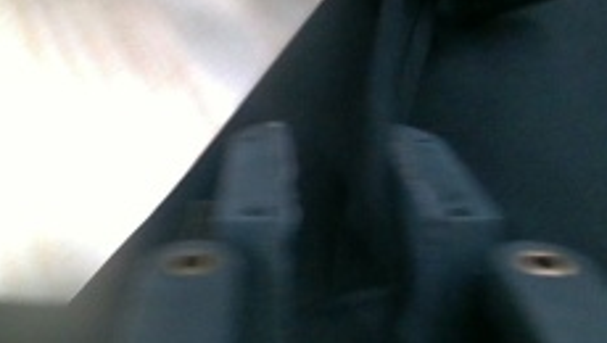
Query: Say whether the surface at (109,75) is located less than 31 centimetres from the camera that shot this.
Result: Yes
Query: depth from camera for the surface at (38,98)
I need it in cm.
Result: About 12.9 centimetres from the camera.
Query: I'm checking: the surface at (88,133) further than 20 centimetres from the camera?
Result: No
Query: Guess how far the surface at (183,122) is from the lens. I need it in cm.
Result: It's 13.0 centimetres away.
